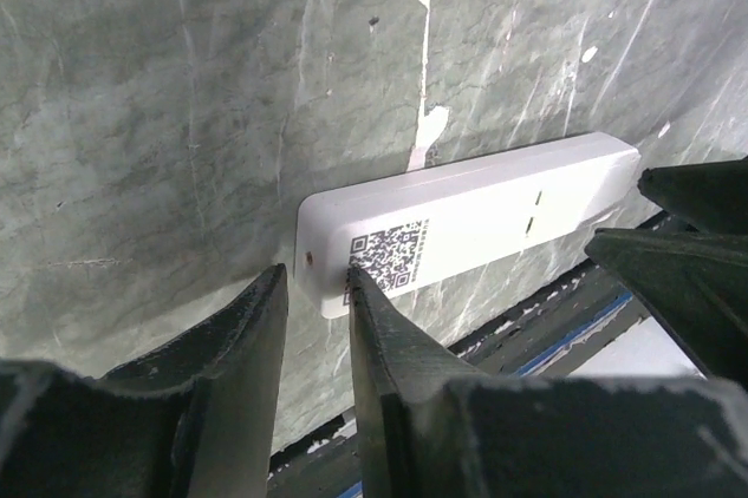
You're trying to reach the QR label. Move left or right?
A. right
B. left
A

